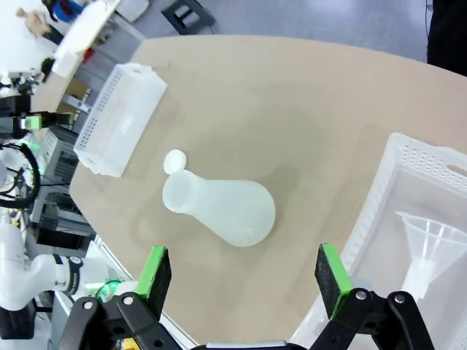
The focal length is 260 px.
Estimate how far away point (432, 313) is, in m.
0.242
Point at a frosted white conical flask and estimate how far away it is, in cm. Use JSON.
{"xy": [237, 209], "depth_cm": 32.9}
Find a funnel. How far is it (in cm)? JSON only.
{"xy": [436, 244], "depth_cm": 26.8}
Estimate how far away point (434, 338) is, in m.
0.227
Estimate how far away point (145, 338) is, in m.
0.073
